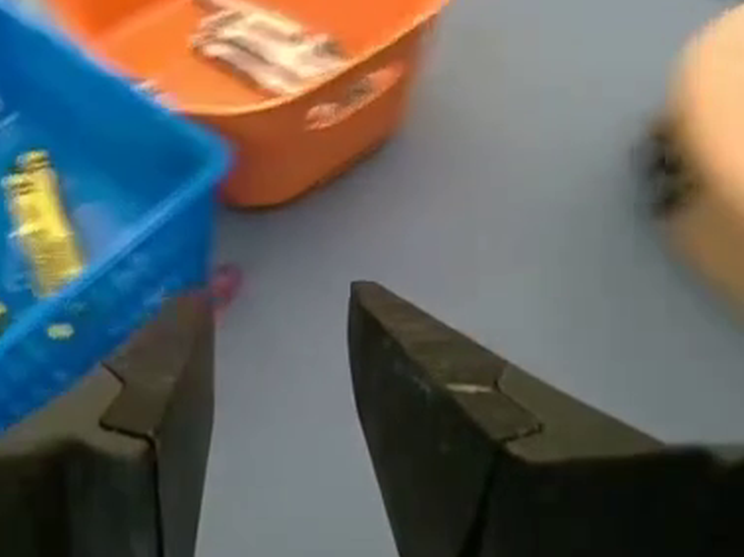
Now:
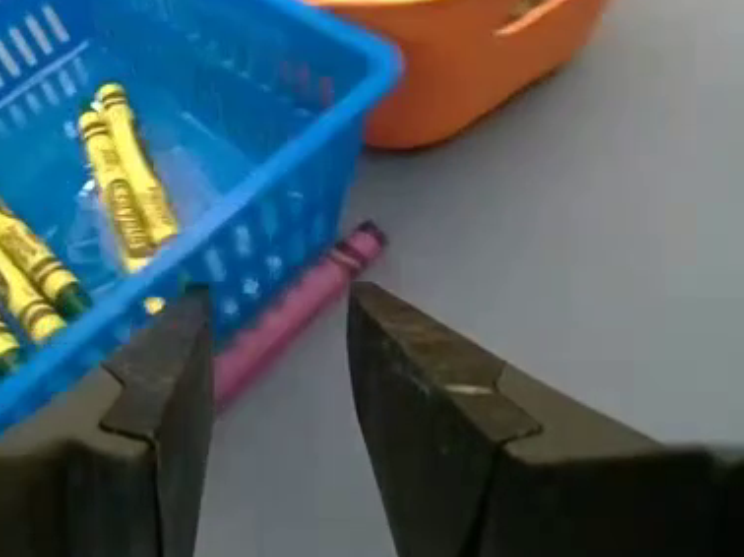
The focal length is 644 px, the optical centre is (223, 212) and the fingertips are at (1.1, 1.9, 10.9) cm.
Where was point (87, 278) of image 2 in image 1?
[15, 308]
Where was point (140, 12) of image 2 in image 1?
[58, 97]
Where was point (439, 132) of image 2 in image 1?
[285, 195]
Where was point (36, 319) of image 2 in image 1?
out of view
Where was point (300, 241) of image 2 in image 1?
[172, 281]
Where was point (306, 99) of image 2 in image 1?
[173, 174]
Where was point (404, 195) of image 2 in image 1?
[264, 243]
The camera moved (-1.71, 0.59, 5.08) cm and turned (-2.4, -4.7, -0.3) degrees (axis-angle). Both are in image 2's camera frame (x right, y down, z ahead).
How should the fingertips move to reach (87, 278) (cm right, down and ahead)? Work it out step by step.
Same point in image 1: (15, 308)
Lens distortion: small, but there's too little parallax to triangulate reliably
Depth ≈ 17.4 cm
Right of the camera = (x - centre x) · depth / focal length = (87 - 223) · 17.4 / 644 = -3.7 cm
Down from the camera = (y - centre y) · depth / focal length = (278 - 212) · 17.4 / 644 = 1.8 cm
Offset = (right, down, depth) - fingertips = (-3.7, 1.8, 17.4) - (1.1, 1.9, 10.9) = (-4.8, -0.1, 6.5) cm
Between the fingers? no
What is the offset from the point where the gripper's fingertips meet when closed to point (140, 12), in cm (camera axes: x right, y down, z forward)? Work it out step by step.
Same point in image 1: (58, 97)
Lens distortion: small
Corrected for the turn = (58, 97) rotated by (2.4, 4.7, 0.3) degrees = (113, 70)
Shift in y = 70 - 12 = 58 px
Pixels from centre = 70 - 212 = -142 px
Depth = (focal length · move down - pixels from centre · move ahead) / shift = (644 · 0.59 - (-142) · 5.08) / 58 = (379.96 - (-721.36)) / 58 = 1101.32 / 58 = 19.0 cm
Right of the camera = (x - centre x) · depth / focal length = (140 - 223) · 19.0 / 644 = -2.4 cm
Down from the camera = (y - centre y) · depth / focal length = (12 - 212) · 19.0 / 644 = -5.9 cm
Offset = (right, down, depth) - fingertips = (-2.4, -5.9, 19.0) - (1.1, 1.9, 10.9) = (-3.5, -7.8, 8.1) cm
Between the fingers? no
